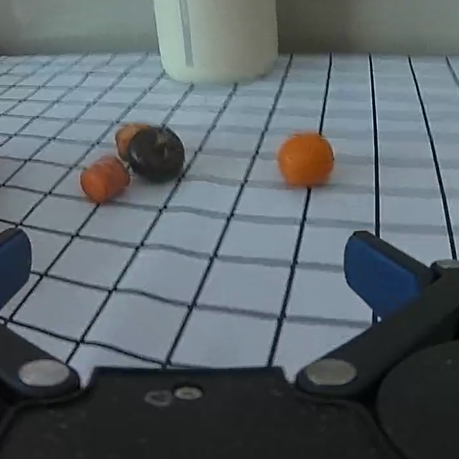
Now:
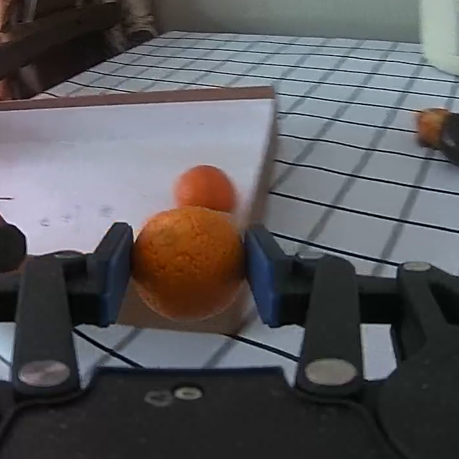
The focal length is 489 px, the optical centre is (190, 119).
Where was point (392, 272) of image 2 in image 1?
[49, 285]
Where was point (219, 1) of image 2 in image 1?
out of view
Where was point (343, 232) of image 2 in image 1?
hidden
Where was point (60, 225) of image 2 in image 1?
out of view
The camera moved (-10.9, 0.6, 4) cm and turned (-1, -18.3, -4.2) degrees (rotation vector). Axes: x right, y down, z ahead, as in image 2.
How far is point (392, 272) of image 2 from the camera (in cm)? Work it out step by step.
In image 1: (49, 285)
Lens distortion: too large to triangulate
Depth ≈ 23.7 cm
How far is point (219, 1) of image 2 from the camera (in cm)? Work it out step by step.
In image 1: out of view, so can't triangulate
Depth ≈ 76.1 cm
